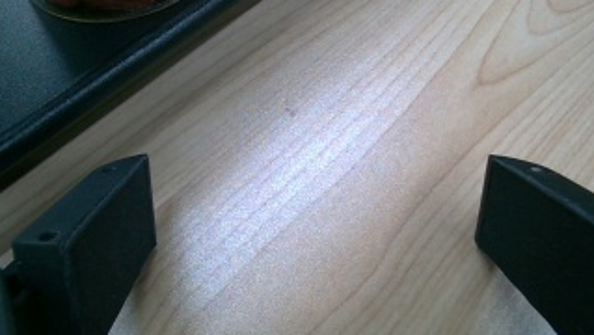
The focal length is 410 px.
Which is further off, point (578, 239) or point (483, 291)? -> Probably point (483, 291).
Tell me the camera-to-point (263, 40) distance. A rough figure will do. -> That's 5 inches.
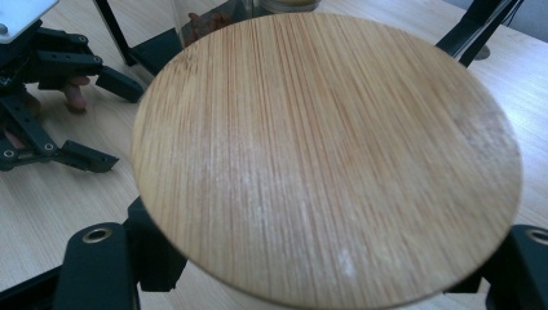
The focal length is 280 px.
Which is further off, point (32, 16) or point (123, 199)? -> Probably point (123, 199).
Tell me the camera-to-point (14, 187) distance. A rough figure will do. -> That's 9 inches.
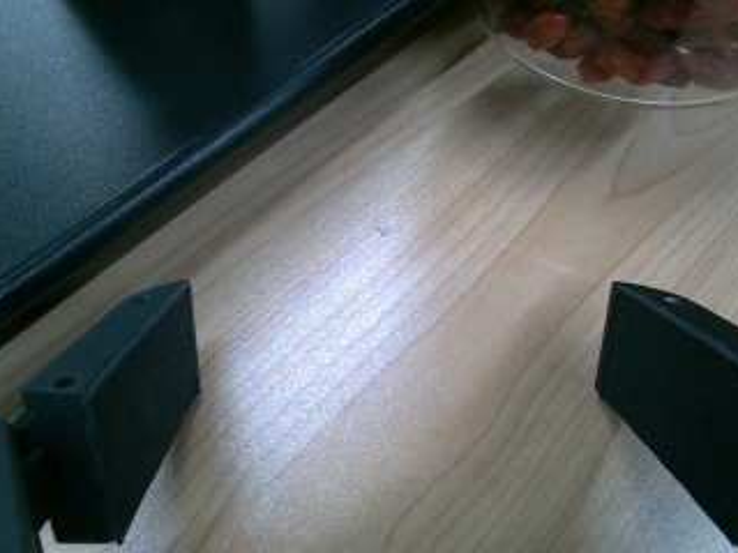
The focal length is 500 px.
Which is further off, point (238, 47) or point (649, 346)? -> Probably point (238, 47).
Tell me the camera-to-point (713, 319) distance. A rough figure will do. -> That's 3 inches.
